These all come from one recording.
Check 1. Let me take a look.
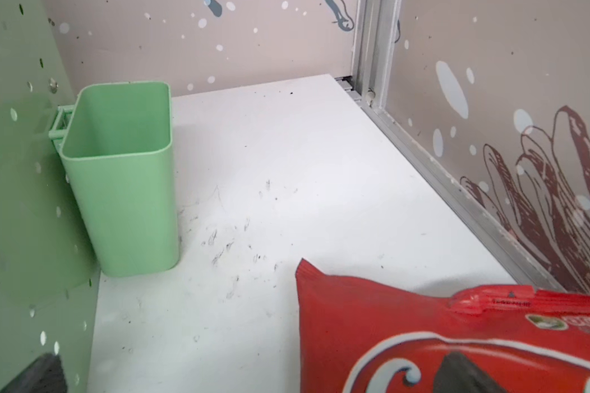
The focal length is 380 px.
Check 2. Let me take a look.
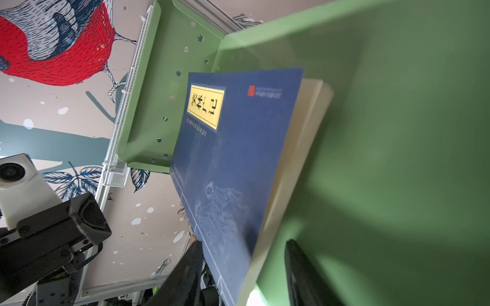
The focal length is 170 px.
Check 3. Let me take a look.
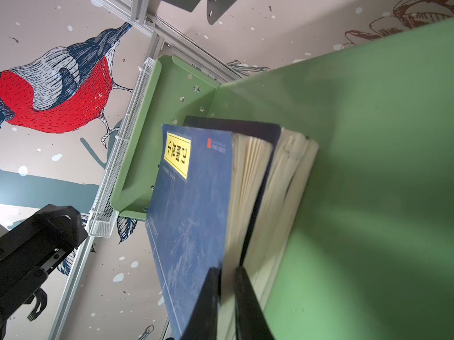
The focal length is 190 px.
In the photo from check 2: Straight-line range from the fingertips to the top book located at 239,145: 0.06 meters.
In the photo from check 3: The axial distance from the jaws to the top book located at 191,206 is 0.05 meters.
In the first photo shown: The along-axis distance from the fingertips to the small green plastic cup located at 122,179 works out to 0.12 meters.
